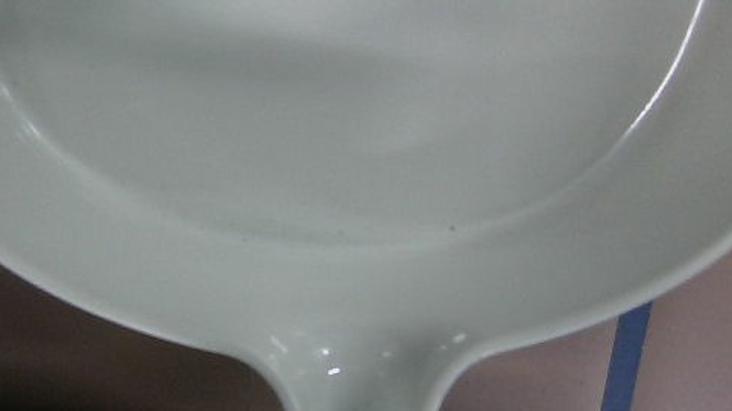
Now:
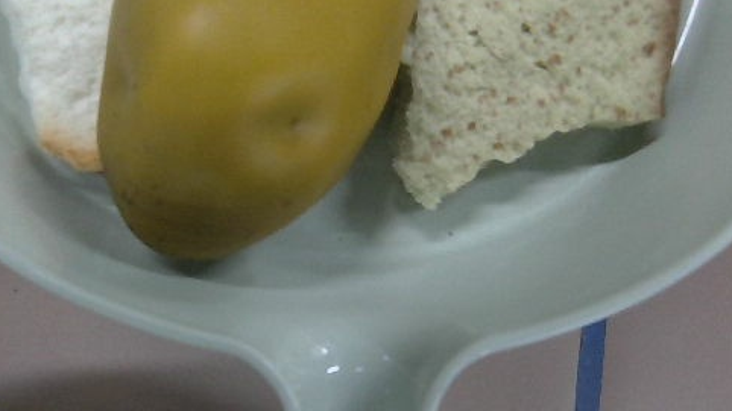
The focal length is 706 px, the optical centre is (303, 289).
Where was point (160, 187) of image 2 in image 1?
out of view
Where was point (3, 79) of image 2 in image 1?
out of view
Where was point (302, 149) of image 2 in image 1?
out of view
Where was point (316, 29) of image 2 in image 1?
out of view
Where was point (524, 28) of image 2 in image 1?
out of view
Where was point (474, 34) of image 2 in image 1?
out of view
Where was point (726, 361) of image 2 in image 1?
out of view
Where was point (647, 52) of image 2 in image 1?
out of view
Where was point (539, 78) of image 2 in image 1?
out of view
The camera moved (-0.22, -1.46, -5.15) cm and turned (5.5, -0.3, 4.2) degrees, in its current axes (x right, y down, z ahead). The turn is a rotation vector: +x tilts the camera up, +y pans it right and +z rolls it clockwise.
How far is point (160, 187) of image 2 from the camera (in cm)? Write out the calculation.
Match in image 1: out of view, so can't triangulate
Depth by eye ≈ 13.4 cm
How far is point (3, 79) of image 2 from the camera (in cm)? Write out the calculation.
Match in image 1: out of view, so can't triangulate
Depth by eye ≈ 17.7 cm
